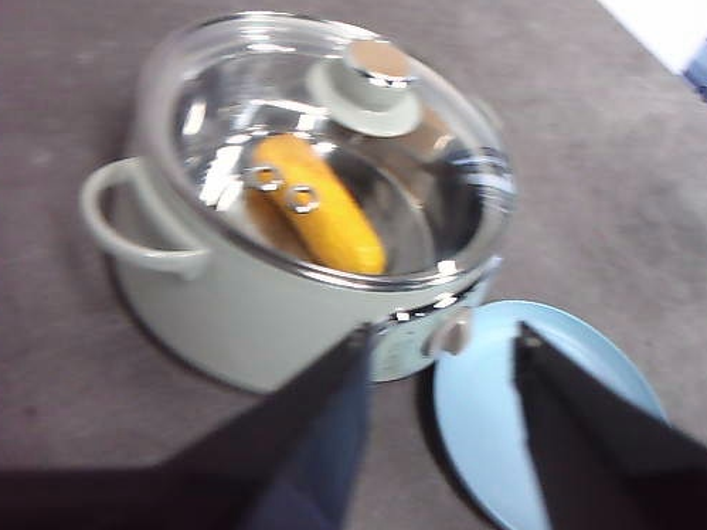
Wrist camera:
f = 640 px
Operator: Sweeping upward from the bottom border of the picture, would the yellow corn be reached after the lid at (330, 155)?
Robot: no
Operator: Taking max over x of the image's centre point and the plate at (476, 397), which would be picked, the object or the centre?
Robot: the object
